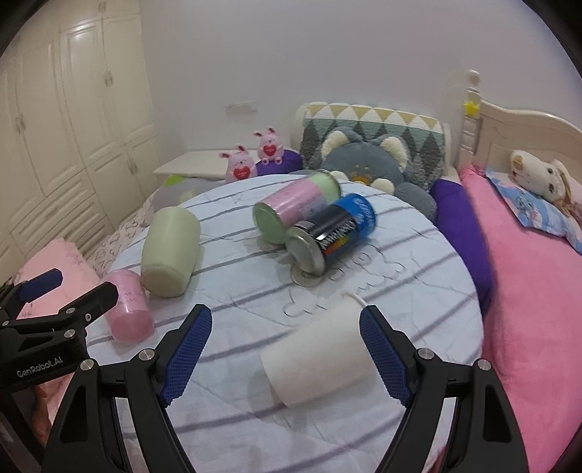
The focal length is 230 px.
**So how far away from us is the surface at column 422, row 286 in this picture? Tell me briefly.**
The distance from the camera to the surface at column 422, row 286 is 23.9 cm.

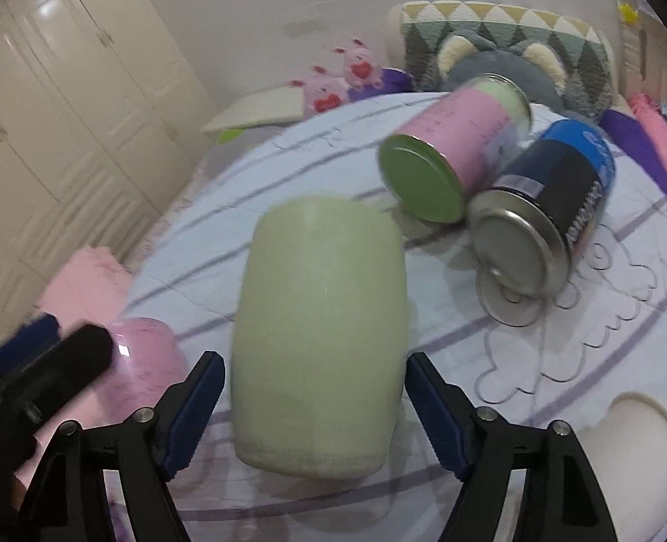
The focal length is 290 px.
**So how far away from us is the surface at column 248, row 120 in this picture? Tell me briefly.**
The distance from the camera to the surface at column 248, row 120 is 112.7 cm.

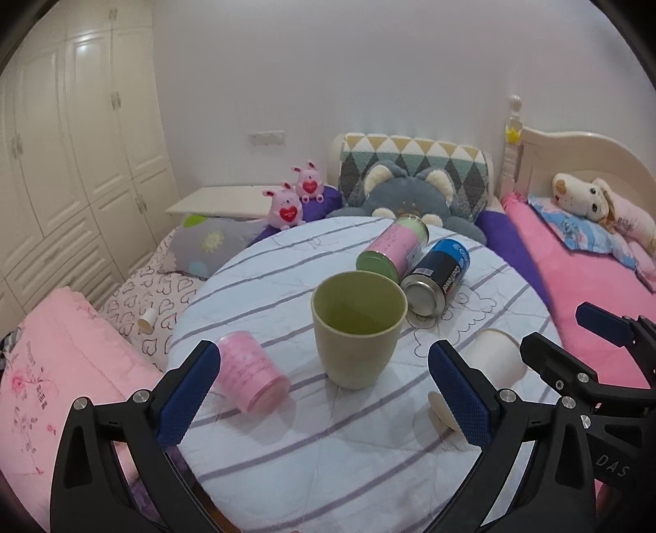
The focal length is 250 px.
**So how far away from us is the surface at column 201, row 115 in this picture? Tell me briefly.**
The distance from the camera to the surface at column 201, row 115 is 131.1 cm.

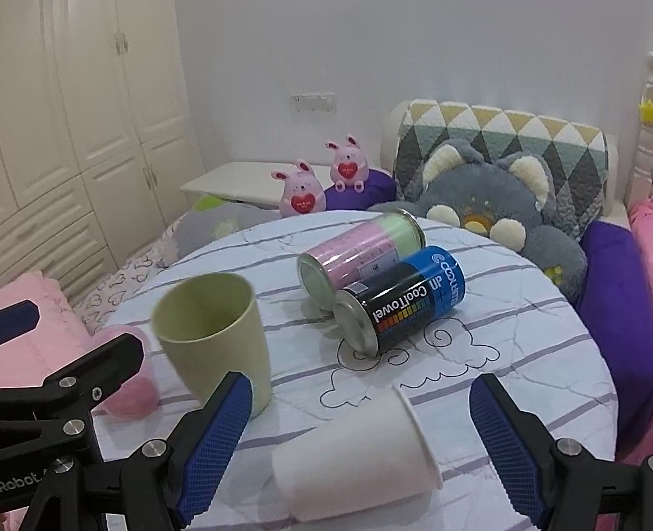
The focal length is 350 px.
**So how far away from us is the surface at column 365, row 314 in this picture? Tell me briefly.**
The distance from the camera to the surface at column 365, row 314 is 26.7 cm.

